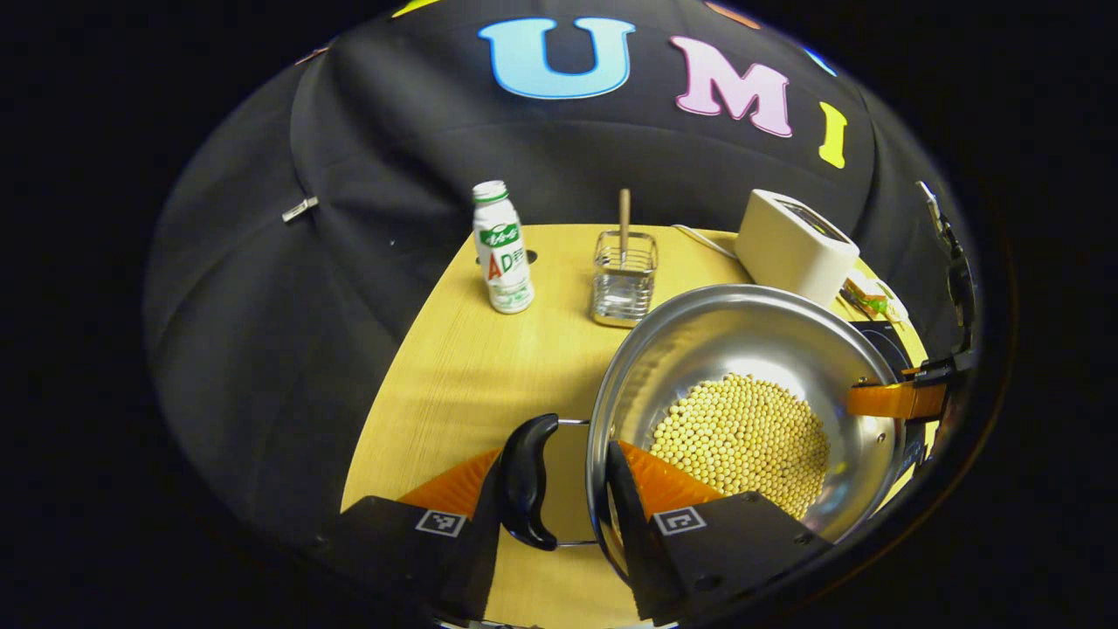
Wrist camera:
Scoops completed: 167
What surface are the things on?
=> They are on a light wooden table.
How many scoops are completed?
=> 167 scoops
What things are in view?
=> Metal pan, beans, white bottle, wire basket, toaster, sandwich, colorful letters
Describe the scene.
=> A gripper with orange fingers is at the handle of a large metal pan holding small round yellowish beans. Behind it are a white bottle, a wire basket with a wooden-handled tool, and a cream toaster. Colorful letters hang on a dark cloth backdrop.
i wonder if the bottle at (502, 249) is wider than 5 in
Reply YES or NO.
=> NO
